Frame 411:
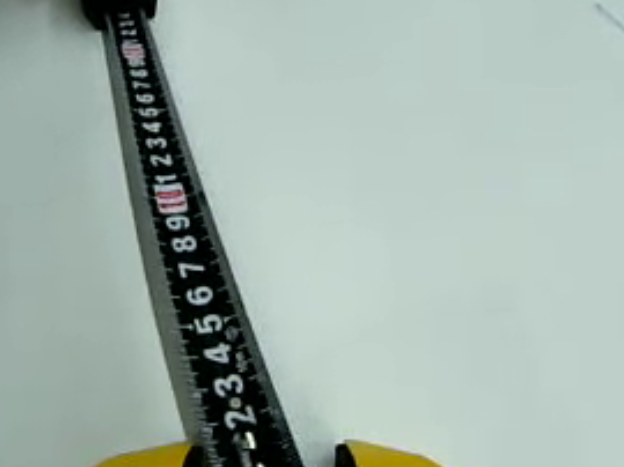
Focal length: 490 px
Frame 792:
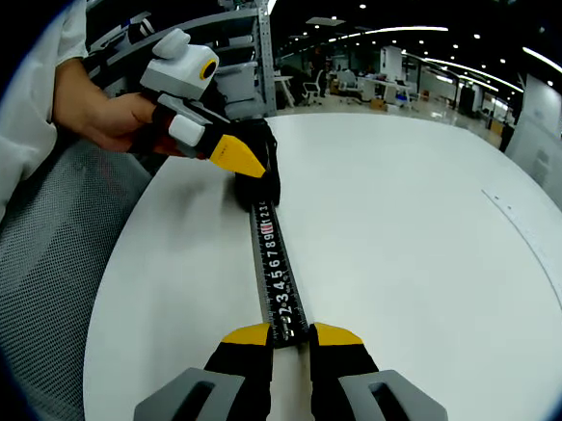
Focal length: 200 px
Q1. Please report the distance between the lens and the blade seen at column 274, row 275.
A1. About 14.5 cm

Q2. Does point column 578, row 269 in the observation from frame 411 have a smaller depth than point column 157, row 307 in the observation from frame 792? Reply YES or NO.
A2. NO

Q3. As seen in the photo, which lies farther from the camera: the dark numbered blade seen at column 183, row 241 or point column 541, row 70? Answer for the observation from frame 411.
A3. Point column 541, row 70

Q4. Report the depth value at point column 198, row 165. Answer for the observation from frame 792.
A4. About 35.7 cm

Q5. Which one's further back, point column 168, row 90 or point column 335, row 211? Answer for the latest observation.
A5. Point column 335, row 211

